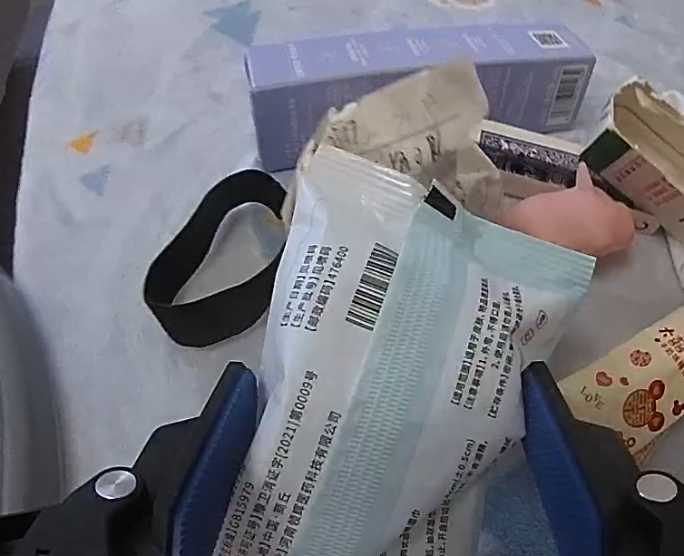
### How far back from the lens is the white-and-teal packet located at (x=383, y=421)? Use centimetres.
10

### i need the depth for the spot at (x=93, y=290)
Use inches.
8

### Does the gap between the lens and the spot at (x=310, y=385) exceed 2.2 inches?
yep

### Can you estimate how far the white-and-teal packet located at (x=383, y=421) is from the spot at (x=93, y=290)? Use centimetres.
14

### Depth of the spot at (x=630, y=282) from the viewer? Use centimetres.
20

